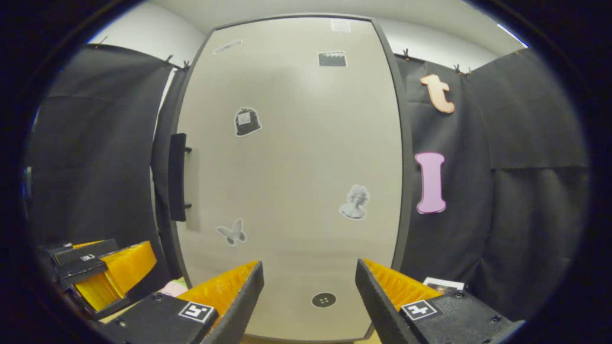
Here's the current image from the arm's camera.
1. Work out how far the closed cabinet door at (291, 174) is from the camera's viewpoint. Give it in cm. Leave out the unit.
22.8
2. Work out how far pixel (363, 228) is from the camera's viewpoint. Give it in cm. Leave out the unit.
22.1
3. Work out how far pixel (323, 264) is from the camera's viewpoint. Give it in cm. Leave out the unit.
21.7
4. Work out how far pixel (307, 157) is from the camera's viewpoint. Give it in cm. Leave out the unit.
22.9
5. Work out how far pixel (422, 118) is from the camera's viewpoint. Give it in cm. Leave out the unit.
73.6
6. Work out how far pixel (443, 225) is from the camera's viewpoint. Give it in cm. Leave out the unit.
65.7
